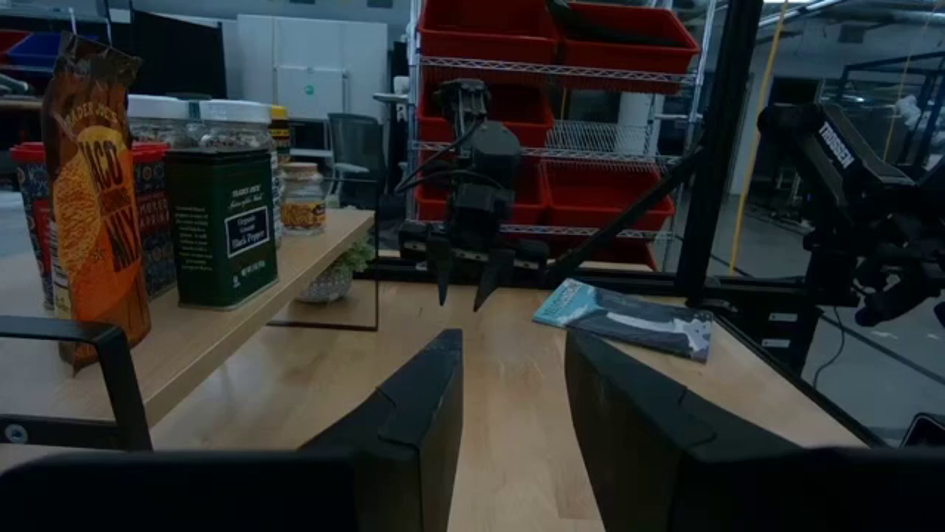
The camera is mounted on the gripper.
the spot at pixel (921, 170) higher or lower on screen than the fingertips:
higher
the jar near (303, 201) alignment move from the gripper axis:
0.158 metres left, 0.027 metres down
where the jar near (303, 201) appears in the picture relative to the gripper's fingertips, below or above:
above
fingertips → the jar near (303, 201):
0.342 metres
